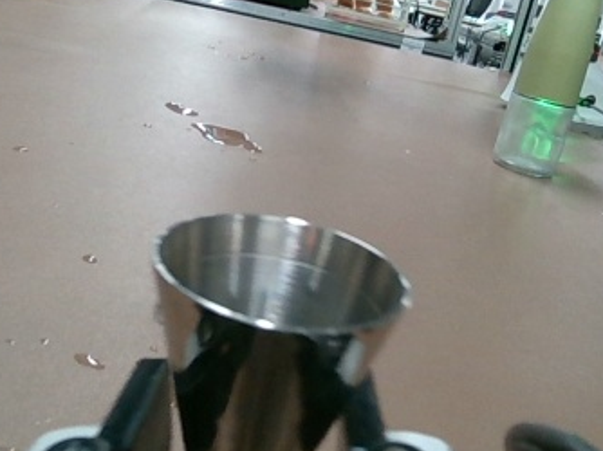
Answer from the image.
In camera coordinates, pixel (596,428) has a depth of 0.326 m.
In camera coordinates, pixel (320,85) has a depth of 1.049 m.
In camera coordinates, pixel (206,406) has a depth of 0.140 m.
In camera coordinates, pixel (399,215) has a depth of 0.551 m.
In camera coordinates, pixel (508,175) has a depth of 0.756 m.
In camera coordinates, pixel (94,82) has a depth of 0.750 m.
